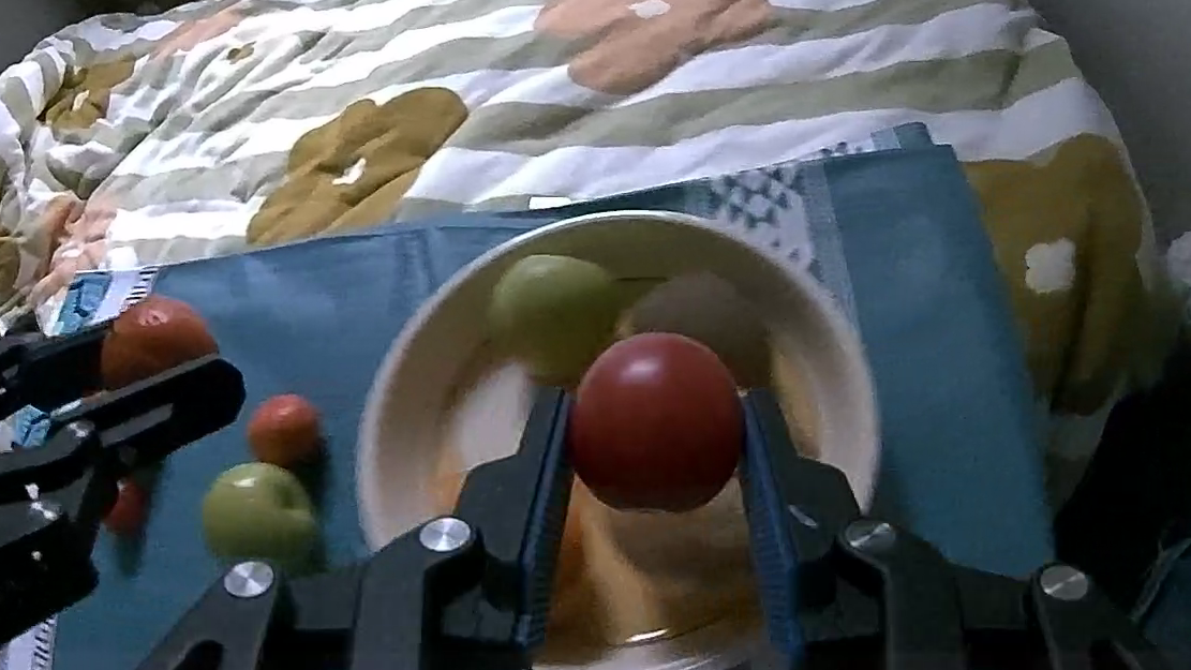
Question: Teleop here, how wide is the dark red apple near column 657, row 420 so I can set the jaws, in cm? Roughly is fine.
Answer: My estimate is 3 cm.

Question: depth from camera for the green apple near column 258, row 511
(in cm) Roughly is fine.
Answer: Maybe 22 cm.

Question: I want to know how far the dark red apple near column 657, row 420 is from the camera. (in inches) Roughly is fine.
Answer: Depth: 4 in.

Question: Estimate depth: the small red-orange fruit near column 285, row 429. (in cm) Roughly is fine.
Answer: I'd estimate 26 cm.

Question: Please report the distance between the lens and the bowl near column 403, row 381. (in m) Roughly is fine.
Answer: 0.26 m.

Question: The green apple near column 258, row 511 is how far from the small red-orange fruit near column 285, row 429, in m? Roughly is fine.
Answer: Straight line: 0.05 m.

